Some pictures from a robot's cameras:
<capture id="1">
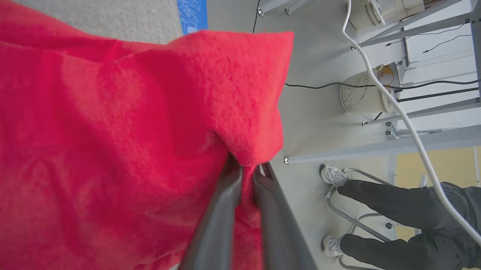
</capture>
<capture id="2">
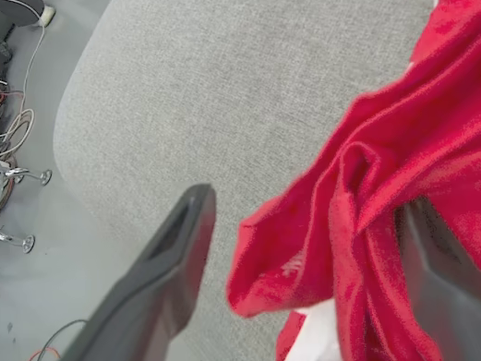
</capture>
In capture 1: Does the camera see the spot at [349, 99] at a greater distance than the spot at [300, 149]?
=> Yep
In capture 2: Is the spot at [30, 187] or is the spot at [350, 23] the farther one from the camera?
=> spot at [30, 187]
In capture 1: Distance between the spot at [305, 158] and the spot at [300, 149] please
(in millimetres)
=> 135
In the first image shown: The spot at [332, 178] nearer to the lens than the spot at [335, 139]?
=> Yep
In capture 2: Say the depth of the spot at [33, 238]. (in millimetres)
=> 1657
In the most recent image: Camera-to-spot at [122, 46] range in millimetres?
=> 398
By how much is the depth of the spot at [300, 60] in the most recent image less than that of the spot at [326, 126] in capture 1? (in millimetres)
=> 949
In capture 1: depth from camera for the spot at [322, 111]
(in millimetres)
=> 1183
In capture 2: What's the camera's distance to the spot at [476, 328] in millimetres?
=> 68
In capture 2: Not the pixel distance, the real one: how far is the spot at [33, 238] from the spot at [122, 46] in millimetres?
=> 1436
